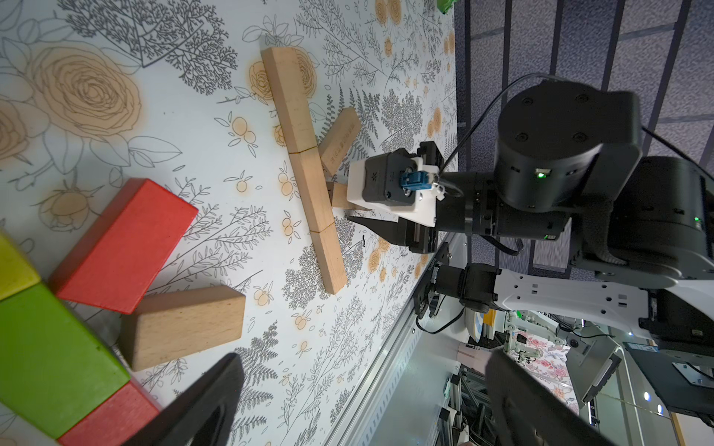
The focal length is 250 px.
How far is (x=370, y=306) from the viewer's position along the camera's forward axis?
37.2cm

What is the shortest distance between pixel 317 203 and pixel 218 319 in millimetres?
123

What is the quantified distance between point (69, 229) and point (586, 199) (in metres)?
0.303

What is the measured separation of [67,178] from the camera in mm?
123

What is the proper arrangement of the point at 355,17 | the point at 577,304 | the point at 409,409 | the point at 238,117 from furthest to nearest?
1. the point at 409,409
2. the point at 577,304
3. the point at 355,17
4. the point at 238,117

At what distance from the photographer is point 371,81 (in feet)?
1.048

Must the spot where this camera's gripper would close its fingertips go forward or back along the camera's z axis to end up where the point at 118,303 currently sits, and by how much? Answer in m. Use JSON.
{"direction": "forward", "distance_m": 0.026}

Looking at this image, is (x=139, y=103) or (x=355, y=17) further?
(x=355, y=17)

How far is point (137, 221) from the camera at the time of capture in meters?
0.124

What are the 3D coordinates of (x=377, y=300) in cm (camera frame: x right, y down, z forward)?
(2.7, 11.5, 38.9)

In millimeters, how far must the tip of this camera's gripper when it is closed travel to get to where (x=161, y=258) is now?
117

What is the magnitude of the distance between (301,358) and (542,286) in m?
0.420

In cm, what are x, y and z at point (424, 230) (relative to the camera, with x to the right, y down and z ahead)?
(6.3, 0.9, 24.7)

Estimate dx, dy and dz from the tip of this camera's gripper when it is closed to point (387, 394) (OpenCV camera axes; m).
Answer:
(0.048, 0.239, 0.352)

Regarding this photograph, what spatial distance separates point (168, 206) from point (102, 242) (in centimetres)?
3.0

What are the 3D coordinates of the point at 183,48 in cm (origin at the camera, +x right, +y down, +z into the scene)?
(-11.0, -10.1, 15.5)

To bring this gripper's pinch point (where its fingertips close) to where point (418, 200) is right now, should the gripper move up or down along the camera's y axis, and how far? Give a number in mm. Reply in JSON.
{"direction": "up", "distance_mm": 65}

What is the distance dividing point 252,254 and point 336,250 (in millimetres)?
92

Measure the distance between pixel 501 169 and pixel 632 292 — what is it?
0.352 m

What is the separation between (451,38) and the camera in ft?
1.762

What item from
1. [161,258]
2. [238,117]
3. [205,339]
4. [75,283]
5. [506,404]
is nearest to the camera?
[506,404]

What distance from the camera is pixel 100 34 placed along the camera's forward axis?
0.417 feet

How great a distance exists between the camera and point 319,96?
252 mm

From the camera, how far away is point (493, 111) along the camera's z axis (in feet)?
2.098

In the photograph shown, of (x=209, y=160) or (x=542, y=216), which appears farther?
(x=542, y=216)

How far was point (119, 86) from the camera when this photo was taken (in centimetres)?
13.4

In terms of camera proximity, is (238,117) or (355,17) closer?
(238,117)
